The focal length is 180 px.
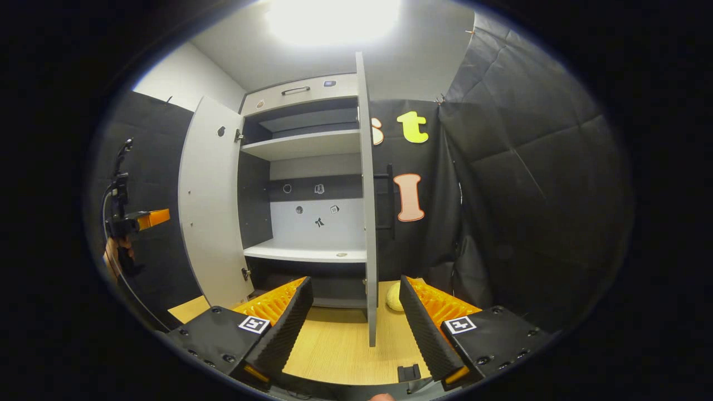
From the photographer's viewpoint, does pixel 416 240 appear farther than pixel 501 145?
Yes

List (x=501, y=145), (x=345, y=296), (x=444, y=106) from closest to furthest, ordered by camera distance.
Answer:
(x=501, y=145) < (x=345, y=296) < (x=444, y=106)

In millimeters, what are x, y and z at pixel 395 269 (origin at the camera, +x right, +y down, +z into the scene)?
(241, 468, 1049)

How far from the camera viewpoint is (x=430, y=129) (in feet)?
3.460

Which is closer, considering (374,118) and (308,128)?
(308,128)

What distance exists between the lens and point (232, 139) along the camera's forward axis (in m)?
0.459

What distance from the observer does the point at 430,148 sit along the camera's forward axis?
1.051 metres

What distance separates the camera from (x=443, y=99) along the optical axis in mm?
923

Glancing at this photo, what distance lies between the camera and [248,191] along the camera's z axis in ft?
1.993

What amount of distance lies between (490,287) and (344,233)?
850 mm

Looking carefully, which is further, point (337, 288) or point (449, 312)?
point (337, 288)

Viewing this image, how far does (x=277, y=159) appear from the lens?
74.6cm

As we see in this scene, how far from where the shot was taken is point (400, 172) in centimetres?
105.0

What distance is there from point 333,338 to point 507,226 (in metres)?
0.831

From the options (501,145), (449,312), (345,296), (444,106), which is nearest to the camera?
(449,312)

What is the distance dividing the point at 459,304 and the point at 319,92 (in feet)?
2.304

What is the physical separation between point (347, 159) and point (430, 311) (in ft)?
2.404

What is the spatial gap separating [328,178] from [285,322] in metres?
0.737

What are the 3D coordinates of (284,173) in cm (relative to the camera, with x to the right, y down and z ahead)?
(-34.4, -16.6, 78.3)

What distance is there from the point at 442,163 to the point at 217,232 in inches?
48.21

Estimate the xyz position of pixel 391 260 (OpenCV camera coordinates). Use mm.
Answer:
(209, 400, 1049)

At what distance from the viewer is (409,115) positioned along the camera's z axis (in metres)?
1.071

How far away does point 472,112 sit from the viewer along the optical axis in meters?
0.605
